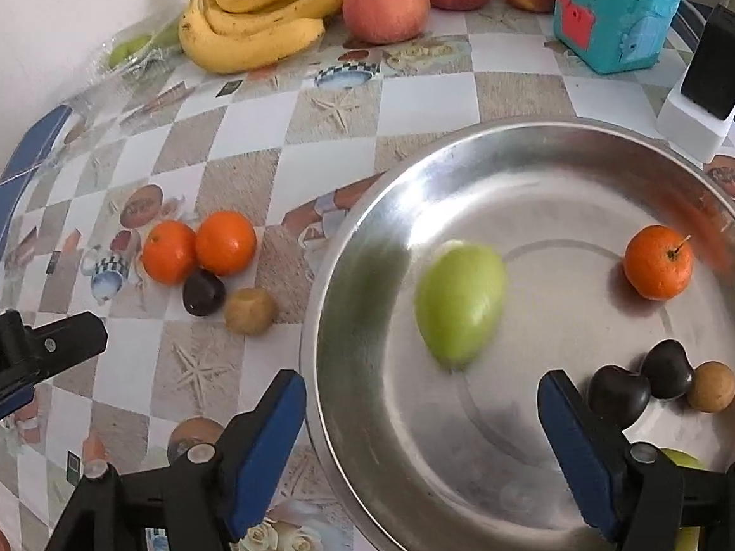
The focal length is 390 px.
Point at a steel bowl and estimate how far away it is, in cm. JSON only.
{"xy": [357, 244], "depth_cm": 17.5}
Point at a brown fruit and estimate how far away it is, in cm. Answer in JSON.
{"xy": [713, 387], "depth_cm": 13.2}
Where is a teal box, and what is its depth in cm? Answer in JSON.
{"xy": [614, 9], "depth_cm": 19.0}
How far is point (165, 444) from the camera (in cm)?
17.2
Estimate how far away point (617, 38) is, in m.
0.21
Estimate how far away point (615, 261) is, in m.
0.18
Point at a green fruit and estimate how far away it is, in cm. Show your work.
Position in the image: (460, 304)
Endpoints: (445, 368), (470, 242)
Size in pixels = sqrt((470 - 445)**2 + (368 - 242)**2) = 128 px
Actual size ~ 5.7 cm
Distance = focal length * actual size / size in pixels = 390 * 5.7 / 128 = 17.4 cm
